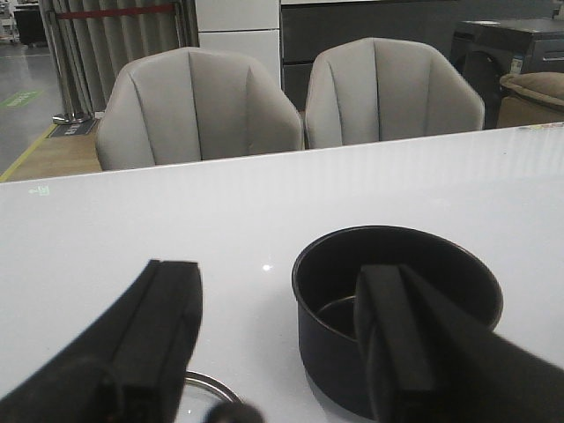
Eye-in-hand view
the spot at (303,400) camera distance (millimetres):
366
the spot at (362,341) / the spot at (141,147) distance (millimetres):
973
the spot at (245,174) distance to camera (millimetres):
786
